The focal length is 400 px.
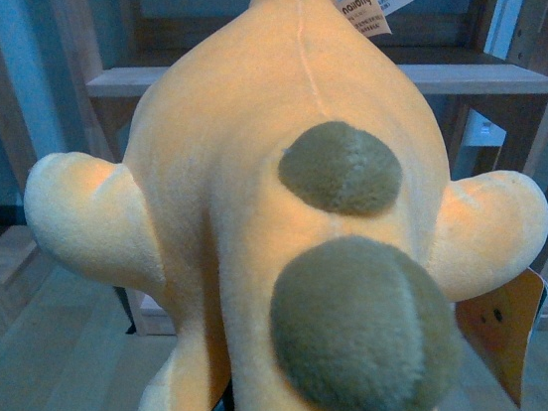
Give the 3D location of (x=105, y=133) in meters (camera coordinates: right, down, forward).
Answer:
(-0.246, -0.105, 0.573)

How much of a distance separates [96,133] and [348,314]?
1.945 ft

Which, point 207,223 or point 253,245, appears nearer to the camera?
point 253,245

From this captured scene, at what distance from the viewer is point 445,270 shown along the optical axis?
0.422 ft

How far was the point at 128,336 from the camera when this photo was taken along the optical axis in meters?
0.799

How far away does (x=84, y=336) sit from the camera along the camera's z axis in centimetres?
79.7

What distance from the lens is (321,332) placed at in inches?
1.98

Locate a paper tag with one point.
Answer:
(373,4)

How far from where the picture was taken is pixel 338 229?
0.201ft

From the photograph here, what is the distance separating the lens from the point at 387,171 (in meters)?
0.064

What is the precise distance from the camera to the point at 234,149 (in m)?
0.086

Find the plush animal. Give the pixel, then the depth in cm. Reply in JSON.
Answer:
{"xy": [273, 216], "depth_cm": 6.4}

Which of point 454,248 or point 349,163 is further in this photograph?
point 454,248

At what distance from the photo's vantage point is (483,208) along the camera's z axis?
5.15 inches

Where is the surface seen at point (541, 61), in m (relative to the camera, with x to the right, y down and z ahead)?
(0.384, -0.207, 0.581)

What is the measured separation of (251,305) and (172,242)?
0.055 meters

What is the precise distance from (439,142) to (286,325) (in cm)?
10.1

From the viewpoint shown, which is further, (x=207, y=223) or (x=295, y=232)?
(x=207, y=223)

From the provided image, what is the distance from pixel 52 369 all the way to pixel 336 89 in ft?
2.750
